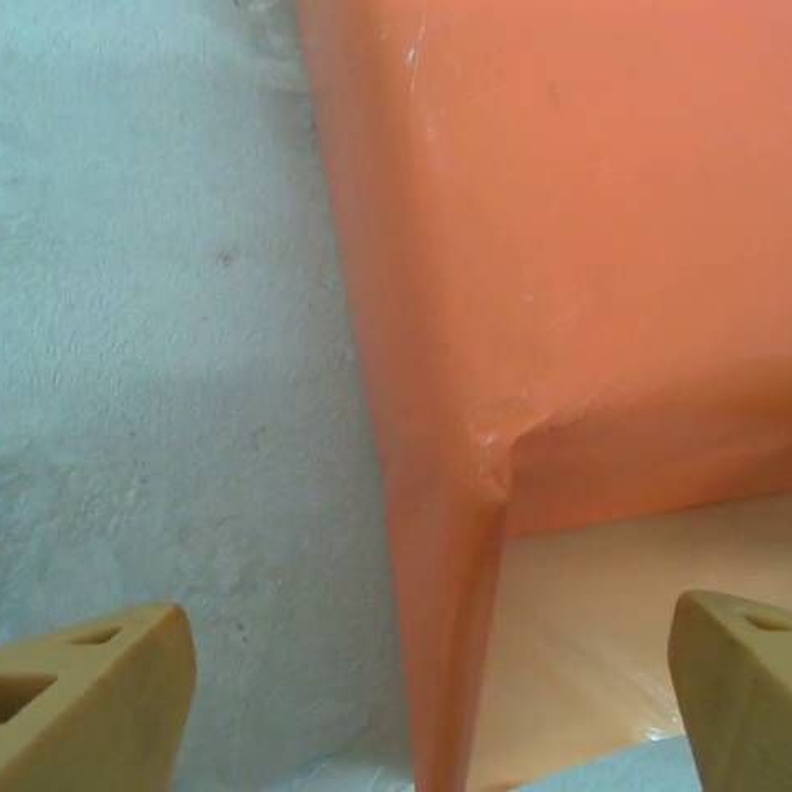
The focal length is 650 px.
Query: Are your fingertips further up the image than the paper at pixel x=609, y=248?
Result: no
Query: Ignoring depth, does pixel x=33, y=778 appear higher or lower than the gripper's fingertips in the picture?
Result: lower
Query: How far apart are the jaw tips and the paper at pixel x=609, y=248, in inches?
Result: 2.4 in
